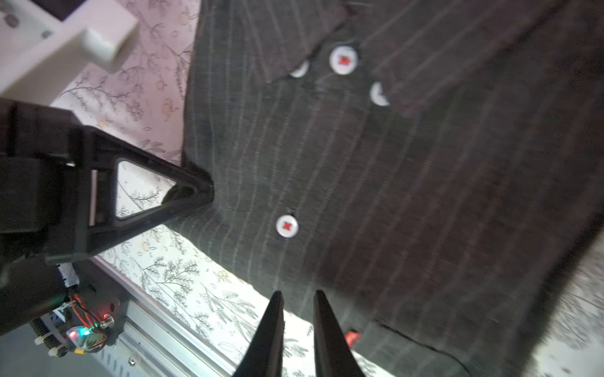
**Question:** Estimate how far the spot at (469, 91) lies from the spot at (489, 54) in the physical scene. I need it in cm.
**Answer:** approximately 1.3 centimetres

**Question:** From this vantage point, how far off is the spot at (530, 180)? I need it in cm.
**Answer:** approximately 8.6 centimetres

**Question:** Distance of the spot at (412, 247) from the lens? I need it in cm.
**Answer:** approximately 10.2 centimetres

**Question:** From this vantage point, how far off is the spot at (300, 203)? I need it in cm.
**Answer:** approximately 11.4 centimetres

**Question:** From where this photo was taken, how far away is the spot at (469, 91)? I need it in cm.
**Answer:** approximately 8.9 centimetres

**Question:** How far away does the spot at (307, 146) sit from the point where this was shot? I need it in cm.
**Answer:** approximately 10.7 centimetres

